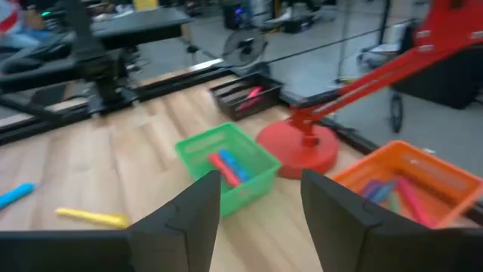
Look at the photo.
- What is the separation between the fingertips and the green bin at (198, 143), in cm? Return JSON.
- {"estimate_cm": 33.5}
